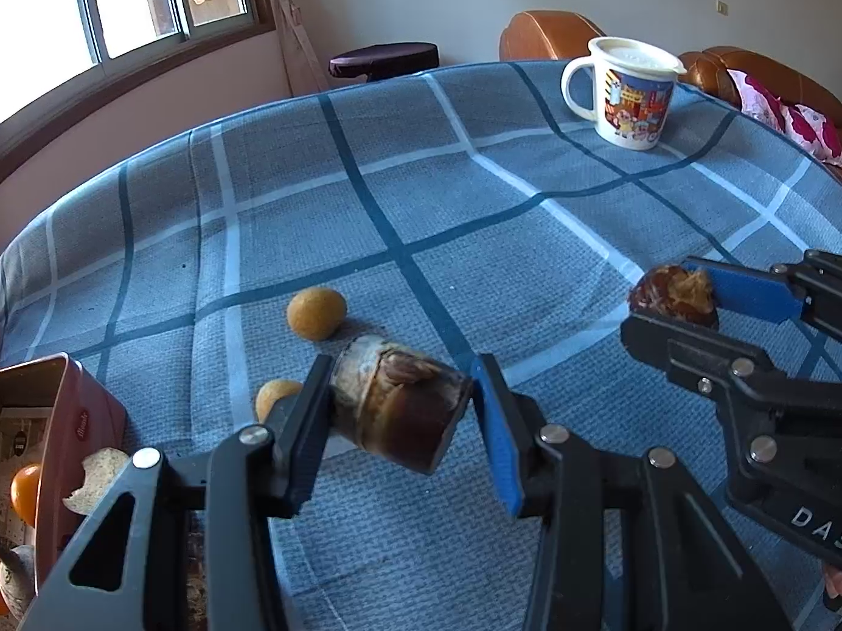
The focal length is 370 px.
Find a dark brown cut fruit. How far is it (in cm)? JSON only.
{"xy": [673, 291], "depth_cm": 10.3}
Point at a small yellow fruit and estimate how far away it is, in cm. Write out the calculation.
Pixel: (315, 313)
Edge pixels: (298, 335), (332, 289)
Size in the image = sqrt((332 - 298)^2 + (335 - 289)^2) = 57 px
Physical size: about 2.7 cm
Depth = focal length * physical size / size in the image = 370 * 2.7 / 57 = 17.5 cm
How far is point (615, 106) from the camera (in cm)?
28.6
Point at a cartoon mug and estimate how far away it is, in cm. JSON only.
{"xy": [636, 75], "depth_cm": 24.6}
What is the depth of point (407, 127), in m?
0.311
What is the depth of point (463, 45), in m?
2.044
